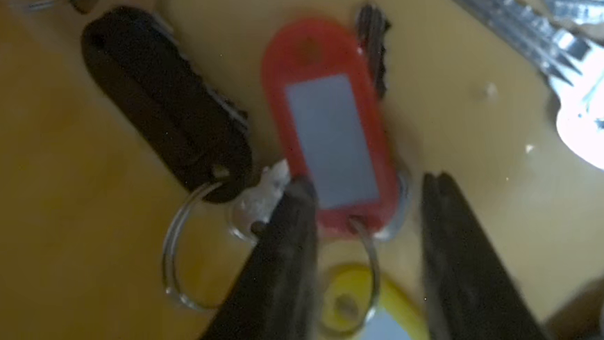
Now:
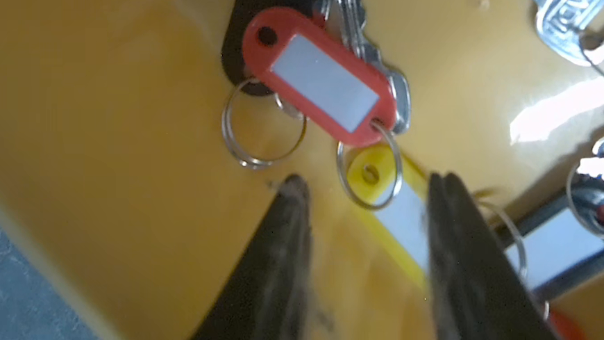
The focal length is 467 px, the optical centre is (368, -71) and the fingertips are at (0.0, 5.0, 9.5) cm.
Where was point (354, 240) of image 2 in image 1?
out of view
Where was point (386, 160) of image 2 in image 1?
[362, 285]
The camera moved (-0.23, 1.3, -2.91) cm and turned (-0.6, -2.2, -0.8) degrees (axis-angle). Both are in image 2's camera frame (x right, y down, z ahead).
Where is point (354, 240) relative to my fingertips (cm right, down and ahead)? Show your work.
In image 1: out of view, so can't triangulate
Estimated depth ≈ 14.1 cm
Right of the camera ≈ -0.4 cm
Down from the camera ≈ 8.8 cm
Offset = (right, down, depth) - fingertips = (-0.4, 8.8, 14.1) - (0.0, 5.0, 9.5) = (-0.4, 3.8, 4.6) cm
Would the fingertips close on that exact spot? no
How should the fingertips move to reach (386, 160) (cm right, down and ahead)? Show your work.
In image 1: (362, 285)
Lens distortion: small
Corrected for the turn = (362, 285) rotated by (0.6, 2.2, 0.8) degrees = (375, 277)
Parallax in y = 277 - 160 = 117 px
Pixels from centre = 277 - (-71) = 348 px
Depth = (focal length × move down - pixels from centre × move ahead) / parallax = (467 × 1.3 - 348 × (-2.91)) / 117 = (607.1 - (-1012.68)) / 117 = 1619.78 / 117 = 13.8 cm
Right of the camera ≈ 0.5 cm
Down from the camera ≈ 6.4 cm
Offset = (right, down, depth) - fingertips = (0.5, 6.4, 13.8) - (0.0, 5.0, 9.5) = (0.5, 1.4, 4.3) cm
Would the fingertips close on that exact spot? no
